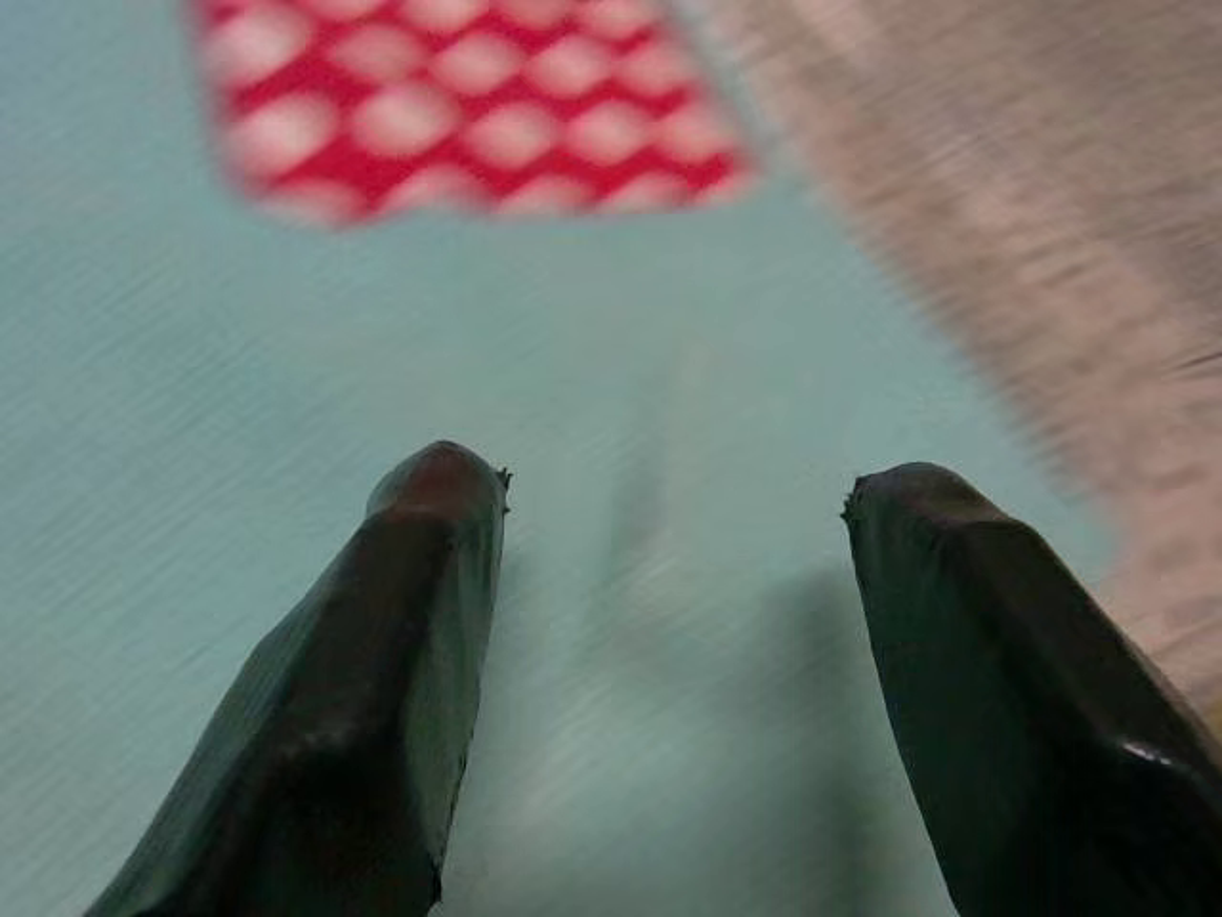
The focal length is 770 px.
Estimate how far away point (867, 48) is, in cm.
26.1
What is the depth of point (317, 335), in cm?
12.4
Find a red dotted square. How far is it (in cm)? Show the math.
Pixel: (461, 94)
Endpoints: (218, 112), (713, 112)
Size in pixels = 713 - 218 = 495 px
Physical size: about 11.8 cm
Distance = focal length * physical size / size in pixels = 770 * 11.8 / 495 = 18.4 cm
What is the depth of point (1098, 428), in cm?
17.7
